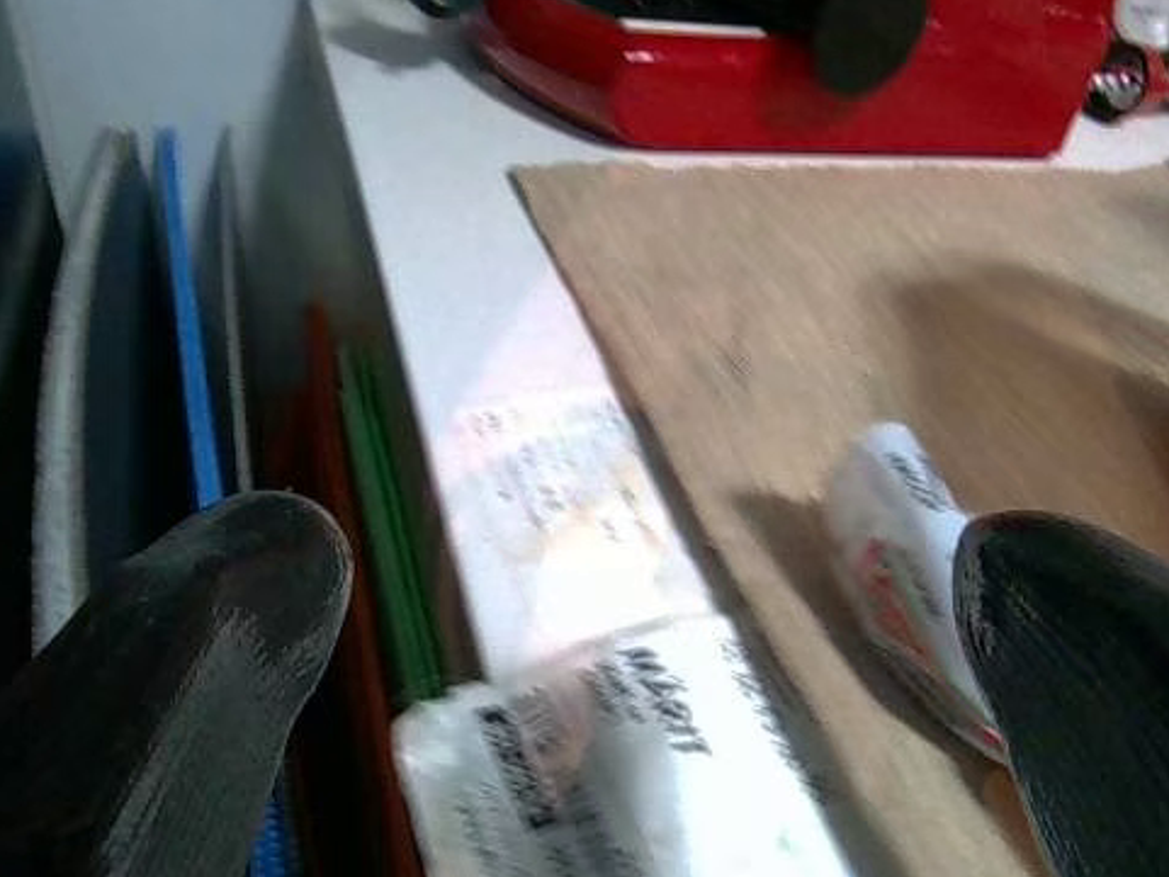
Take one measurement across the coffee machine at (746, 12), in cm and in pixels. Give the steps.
Actual size ≈ 28.1 cm
Edges: (426, 12), (1109, 12)
Size in the image = 1109 − 426 = 683 px
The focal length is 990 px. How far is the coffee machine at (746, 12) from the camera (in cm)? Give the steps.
Distance = focal length × actual size / size in the image = 990 × 28.1 / 683 = 40.7 cm
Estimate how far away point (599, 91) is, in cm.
37.4
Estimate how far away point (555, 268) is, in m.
0.31
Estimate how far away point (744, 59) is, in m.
0.37
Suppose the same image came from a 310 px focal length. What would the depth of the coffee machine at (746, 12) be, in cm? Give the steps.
Distance = focal length × actual size / size in the image = 310 × 28.1 / 683 = 12.8 cm
